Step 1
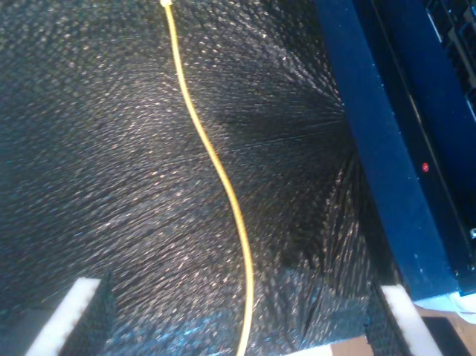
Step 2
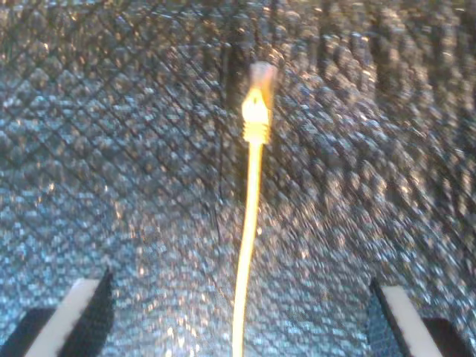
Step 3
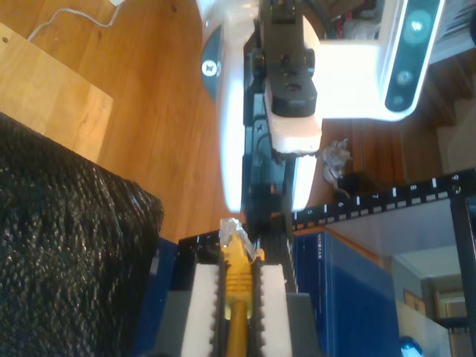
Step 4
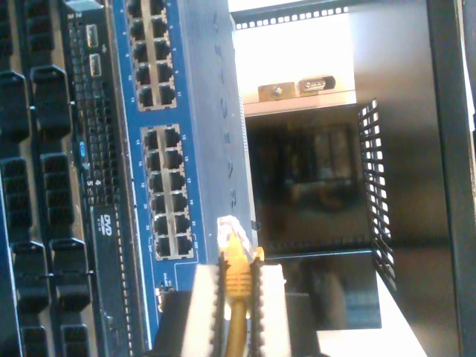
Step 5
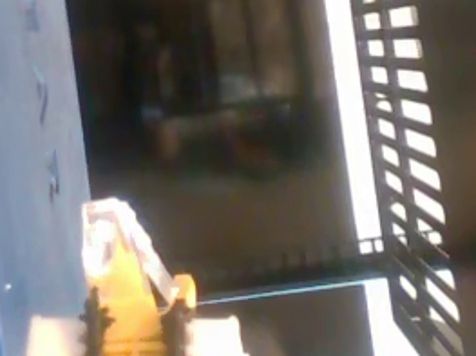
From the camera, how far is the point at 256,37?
35.3 in
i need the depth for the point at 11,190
11.3 in
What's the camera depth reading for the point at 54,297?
13.3 in
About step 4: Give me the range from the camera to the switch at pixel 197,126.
11.8 in
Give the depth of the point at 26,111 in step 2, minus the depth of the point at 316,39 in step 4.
-23.6 in
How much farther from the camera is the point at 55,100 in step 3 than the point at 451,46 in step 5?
9.3 in
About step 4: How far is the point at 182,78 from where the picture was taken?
11.4 in
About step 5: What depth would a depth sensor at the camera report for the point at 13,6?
12.9 in
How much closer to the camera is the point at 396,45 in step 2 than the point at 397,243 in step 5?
16.5 in
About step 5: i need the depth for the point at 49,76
15.4 in
